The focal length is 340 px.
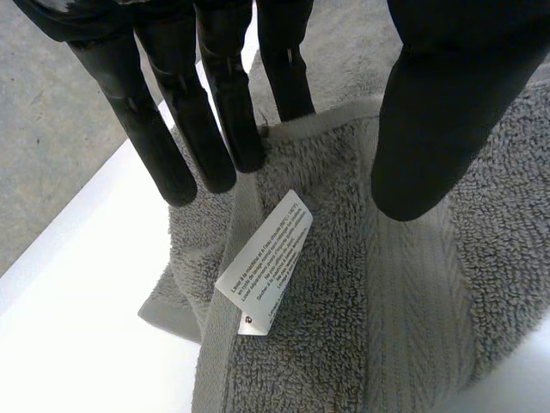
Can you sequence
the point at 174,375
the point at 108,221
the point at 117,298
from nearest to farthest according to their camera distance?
1. the point at 174,375
2. the point at 117,298
3. the point at 108,221

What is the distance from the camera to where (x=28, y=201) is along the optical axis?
572 mm

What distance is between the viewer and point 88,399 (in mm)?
238

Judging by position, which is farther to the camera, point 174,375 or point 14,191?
point 14,191

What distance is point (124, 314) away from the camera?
0.278 metres

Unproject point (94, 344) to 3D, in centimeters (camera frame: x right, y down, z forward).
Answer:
(-15.0, 11.1, 27.5)

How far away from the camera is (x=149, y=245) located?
1.055 feet

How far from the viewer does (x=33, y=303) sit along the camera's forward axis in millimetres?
404

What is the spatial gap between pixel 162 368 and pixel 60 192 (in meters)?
0.505

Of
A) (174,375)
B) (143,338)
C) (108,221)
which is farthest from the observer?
(108,221)

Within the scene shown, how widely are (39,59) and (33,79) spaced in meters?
0.033

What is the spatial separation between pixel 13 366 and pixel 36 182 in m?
0.343

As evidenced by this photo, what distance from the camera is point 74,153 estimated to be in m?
0.596

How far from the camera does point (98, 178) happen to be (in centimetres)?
58.5

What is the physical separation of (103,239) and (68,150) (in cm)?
29.2

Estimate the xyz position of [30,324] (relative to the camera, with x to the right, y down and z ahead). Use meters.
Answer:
(-0.273, 0.129, 0.373)

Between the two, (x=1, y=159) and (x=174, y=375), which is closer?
(x=174, y=375)

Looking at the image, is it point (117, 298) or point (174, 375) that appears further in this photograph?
point (117, 298)

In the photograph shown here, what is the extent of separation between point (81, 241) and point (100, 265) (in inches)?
4.08

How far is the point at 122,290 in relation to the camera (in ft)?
0.991

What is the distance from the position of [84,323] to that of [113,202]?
0.618ft

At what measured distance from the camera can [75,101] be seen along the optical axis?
579mm

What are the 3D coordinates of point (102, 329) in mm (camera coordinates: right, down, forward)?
(-146, 101, 282)
